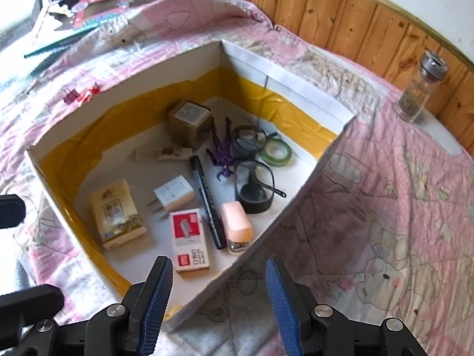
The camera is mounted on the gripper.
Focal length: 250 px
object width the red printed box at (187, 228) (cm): 4
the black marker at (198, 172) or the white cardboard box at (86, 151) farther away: black marker
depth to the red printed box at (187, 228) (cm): 29
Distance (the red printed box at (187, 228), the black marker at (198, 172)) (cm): 8
